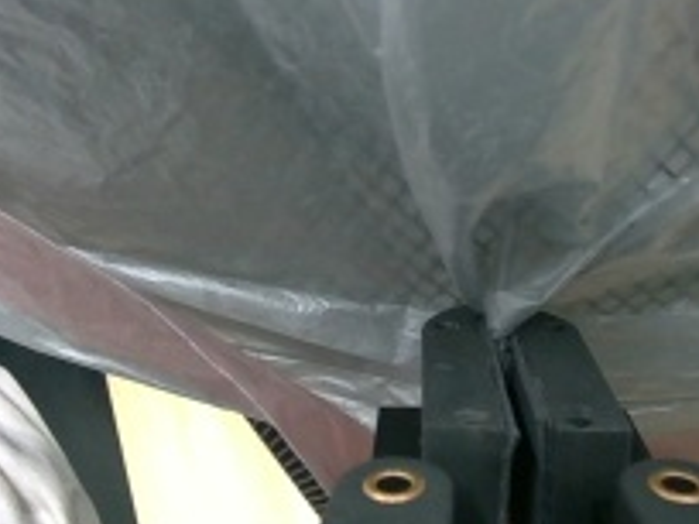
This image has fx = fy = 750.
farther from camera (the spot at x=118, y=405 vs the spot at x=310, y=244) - The spot at x=118, y=405.
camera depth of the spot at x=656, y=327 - 12.2 cm.
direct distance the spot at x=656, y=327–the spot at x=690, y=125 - 4.4 cm.
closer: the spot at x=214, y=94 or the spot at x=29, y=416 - The spot at x=214, y=94.
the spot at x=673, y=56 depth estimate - 8.6 cm.
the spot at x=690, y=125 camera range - 9.0 cm.
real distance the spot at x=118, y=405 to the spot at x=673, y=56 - 33.8 cm.
